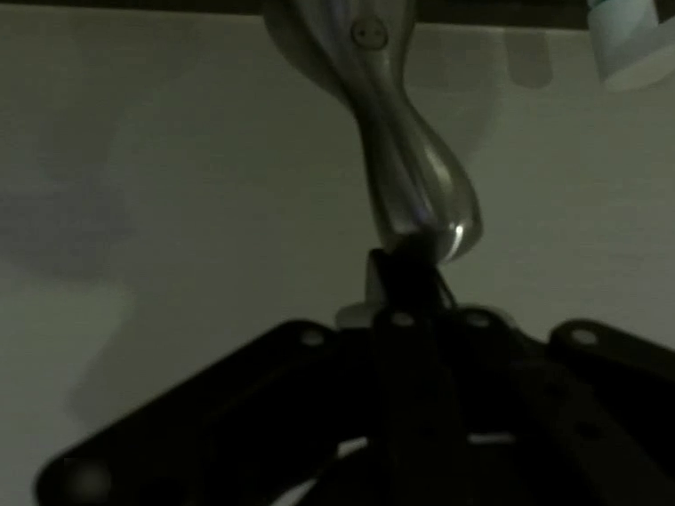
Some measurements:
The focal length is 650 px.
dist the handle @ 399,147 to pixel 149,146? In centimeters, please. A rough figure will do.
~16 centimeters
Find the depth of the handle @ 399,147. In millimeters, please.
~166 millimeters
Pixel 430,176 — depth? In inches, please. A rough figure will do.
~6 inches
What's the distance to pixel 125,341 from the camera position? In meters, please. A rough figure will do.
~0.27 meters
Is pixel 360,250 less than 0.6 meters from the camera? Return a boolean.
true
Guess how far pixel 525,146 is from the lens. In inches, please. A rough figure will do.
~13 inches
